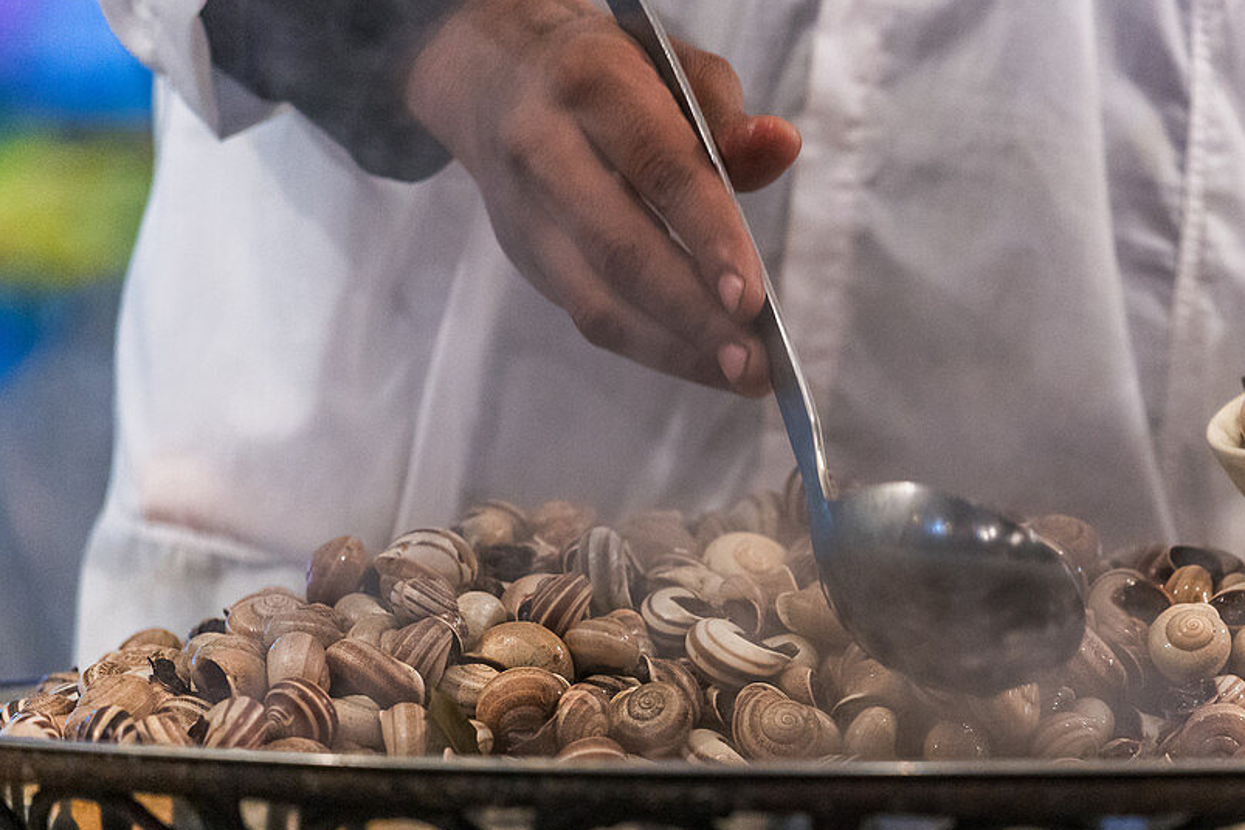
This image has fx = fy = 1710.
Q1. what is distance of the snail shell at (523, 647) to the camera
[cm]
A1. around 56.1 cm

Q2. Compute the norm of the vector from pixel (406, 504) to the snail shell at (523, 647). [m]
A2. around 0.316 m

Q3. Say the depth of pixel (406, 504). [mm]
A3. around 854 mm

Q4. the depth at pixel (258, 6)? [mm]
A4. around 746 mm

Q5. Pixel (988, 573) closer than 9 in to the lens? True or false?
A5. false

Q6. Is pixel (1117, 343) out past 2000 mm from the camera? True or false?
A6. false

